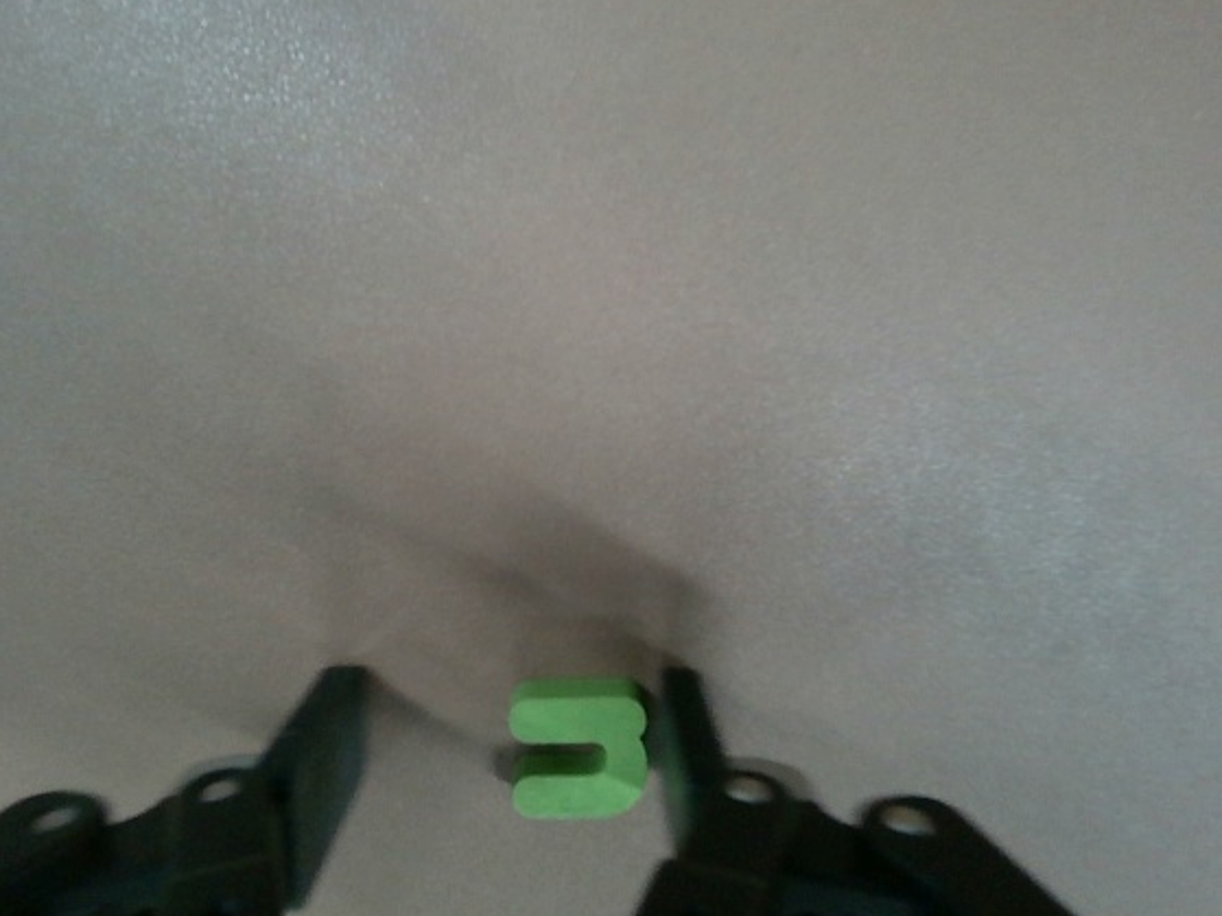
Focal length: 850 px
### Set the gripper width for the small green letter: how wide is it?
Best guess: 2cm.

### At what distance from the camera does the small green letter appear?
The depth is 15cm.

